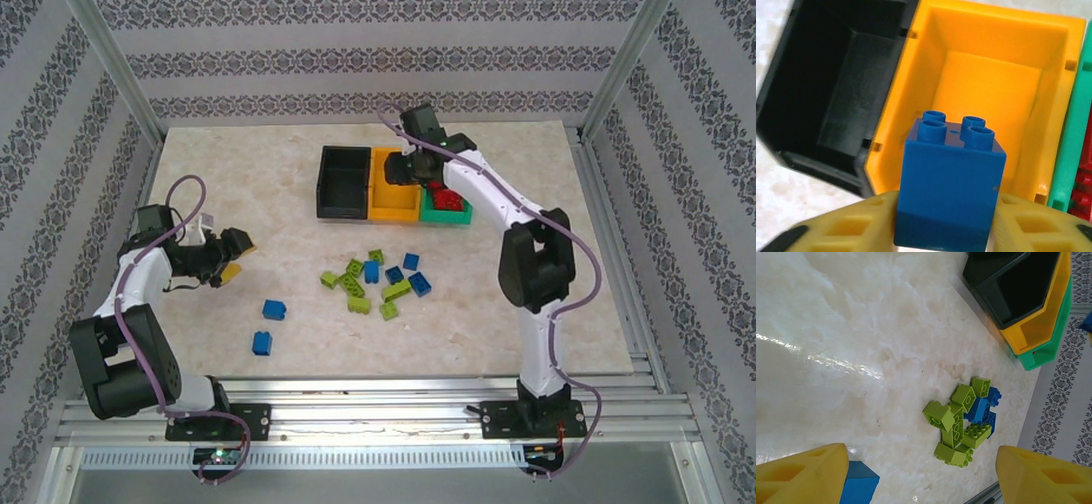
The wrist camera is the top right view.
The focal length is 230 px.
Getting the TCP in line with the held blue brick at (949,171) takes 0.002 metres to the right and 0.027 metres up.
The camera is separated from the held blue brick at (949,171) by 0.070 metres.
